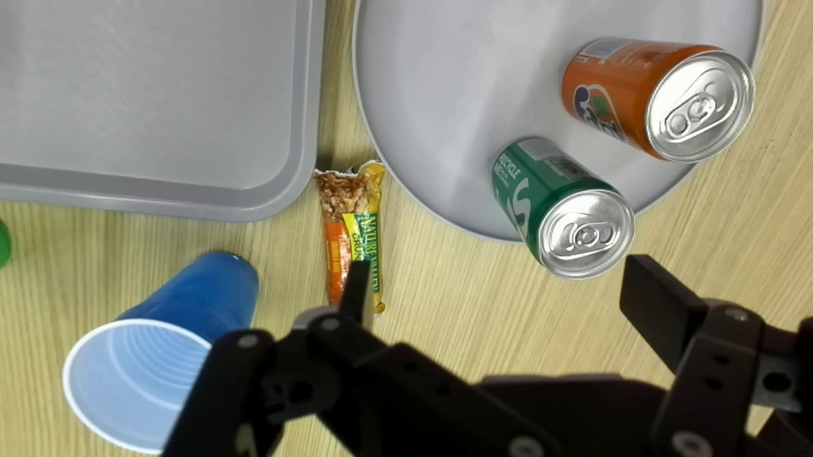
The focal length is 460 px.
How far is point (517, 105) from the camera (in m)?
0.322
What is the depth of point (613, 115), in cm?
25.1
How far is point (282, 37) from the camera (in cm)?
29.5
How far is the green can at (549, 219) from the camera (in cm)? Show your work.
Physical span ~ 5.4 cm
Opposite edges: (528, 249), (587, 170)
Span in pixels = sqrt((587 - 528)**2 + (249 - 170)**2) = 99 px
Depth = focal length * physical span / span in pixels = 460 * 5.4 / 99 = 25.1 cm
